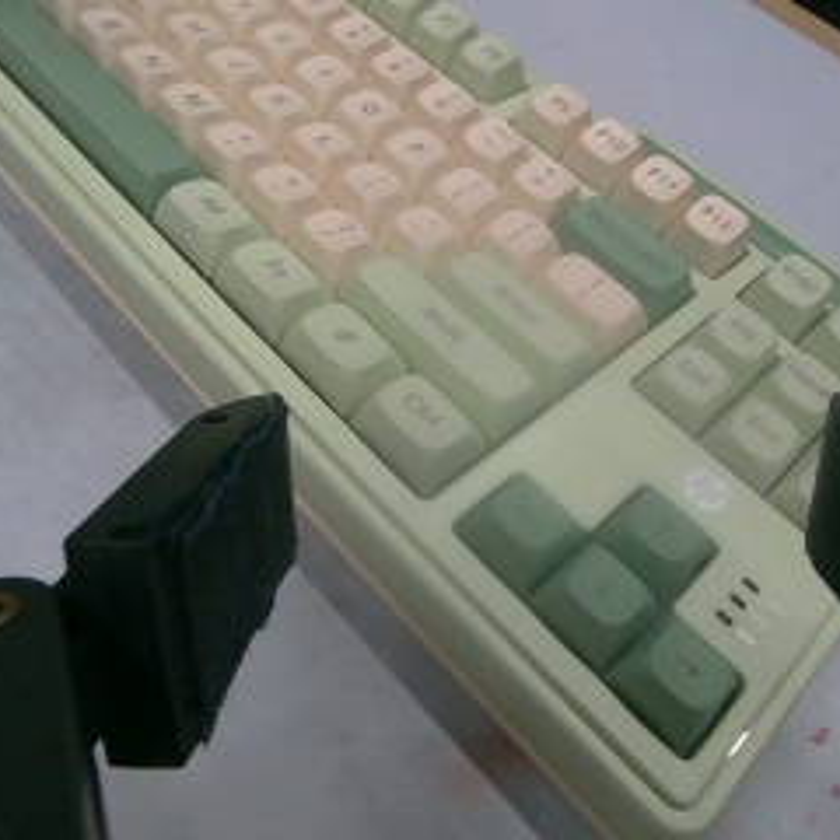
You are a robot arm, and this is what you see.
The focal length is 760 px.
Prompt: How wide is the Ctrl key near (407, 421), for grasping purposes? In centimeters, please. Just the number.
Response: 2.2

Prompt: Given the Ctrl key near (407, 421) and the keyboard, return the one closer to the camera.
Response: Ctrl key

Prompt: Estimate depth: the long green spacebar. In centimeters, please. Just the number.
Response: 18.3

